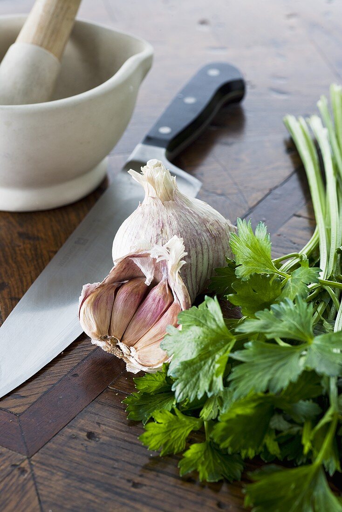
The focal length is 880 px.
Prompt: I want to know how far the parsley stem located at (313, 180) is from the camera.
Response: approx. 50.1 cm

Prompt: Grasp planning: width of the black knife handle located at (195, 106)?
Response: approx. 2.6 cm

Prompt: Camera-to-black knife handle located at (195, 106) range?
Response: approx. 54.9 cm

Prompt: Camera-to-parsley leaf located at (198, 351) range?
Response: approx. 34.5 cm

